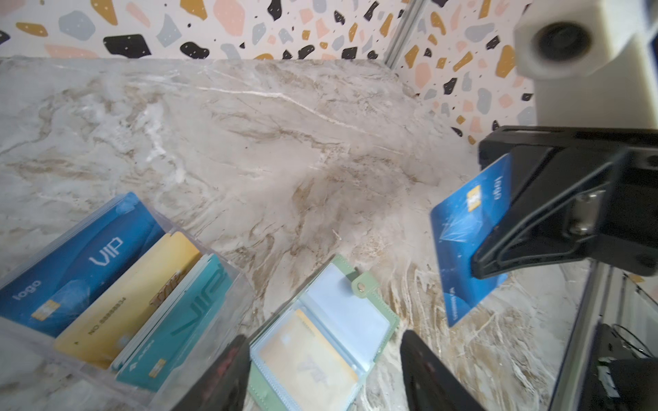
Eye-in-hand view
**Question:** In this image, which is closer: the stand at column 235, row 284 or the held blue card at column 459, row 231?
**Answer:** The held blue card is nearer.

